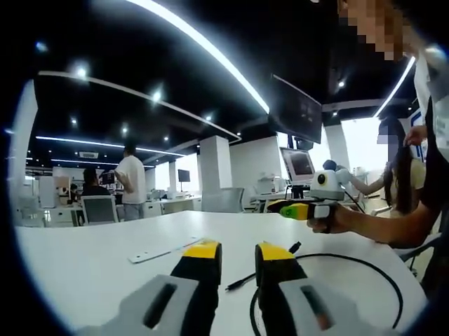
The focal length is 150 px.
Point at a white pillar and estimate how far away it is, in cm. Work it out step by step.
Location: (214, 148)
Edge pixels: (200, 164), (230, 162)
Span in pixels = sqrt((230 - 200)^2 + (164 - 162)^2) = 30 px
True span ≈ 94.3 cm
Distance from the camera = focal length * true span / span in pixels = 150 * 94.3 / 30 = 471.5 cm
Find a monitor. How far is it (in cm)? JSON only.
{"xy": [183, 174], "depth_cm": 373.2}
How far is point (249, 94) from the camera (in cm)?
287.1
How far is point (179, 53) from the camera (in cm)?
154.8
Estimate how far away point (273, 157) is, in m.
4.665
